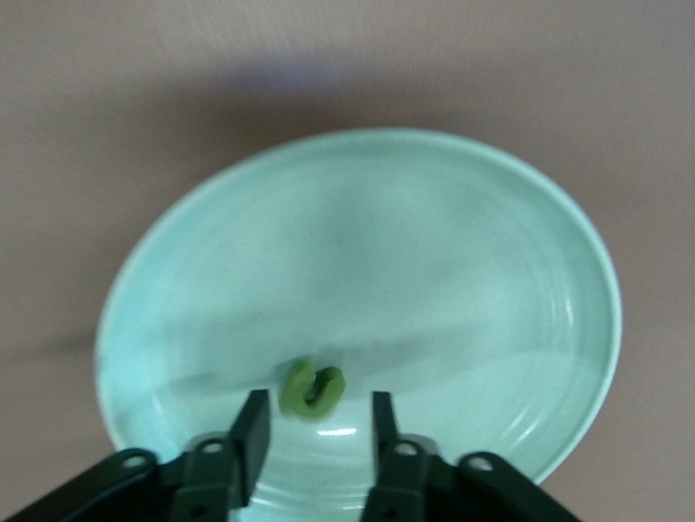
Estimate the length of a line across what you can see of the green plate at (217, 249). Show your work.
True size ≈ 18.5 cm
Edges: (96, 378), (614, 272)
Size in the image = √((614 − 96)² + (378 − 272)²) = 529 px
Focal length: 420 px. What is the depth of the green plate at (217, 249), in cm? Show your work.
Depth = focal length × true size / size in the image = 420 × 18.5 / 529 = 14.7 cm
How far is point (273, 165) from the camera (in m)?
0.13
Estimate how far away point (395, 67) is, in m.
0.14
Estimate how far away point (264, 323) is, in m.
0.17
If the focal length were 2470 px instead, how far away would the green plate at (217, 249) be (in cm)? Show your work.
Depth = focal length × true size / size in the image = 2470 × 18.5 / 529 = 86.4 cm
